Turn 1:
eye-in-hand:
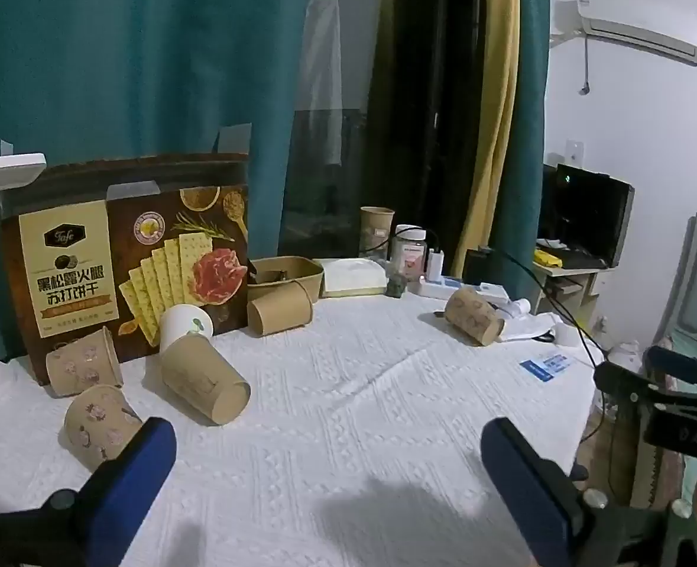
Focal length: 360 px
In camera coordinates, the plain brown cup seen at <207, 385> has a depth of 0.326 metres.
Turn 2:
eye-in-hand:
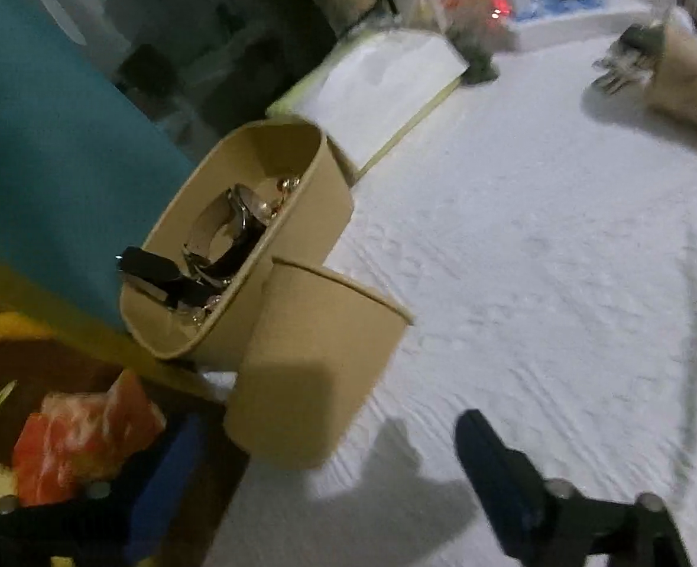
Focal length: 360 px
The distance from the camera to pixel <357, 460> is 0.164 metres.
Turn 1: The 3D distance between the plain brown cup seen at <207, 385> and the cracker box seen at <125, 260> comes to 0.192 metres.
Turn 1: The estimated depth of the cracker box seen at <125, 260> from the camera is 0.379 metres.
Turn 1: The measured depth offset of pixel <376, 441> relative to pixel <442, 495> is 0.063 metres.
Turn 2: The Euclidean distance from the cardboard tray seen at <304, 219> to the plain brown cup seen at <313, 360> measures 0.089 metres.
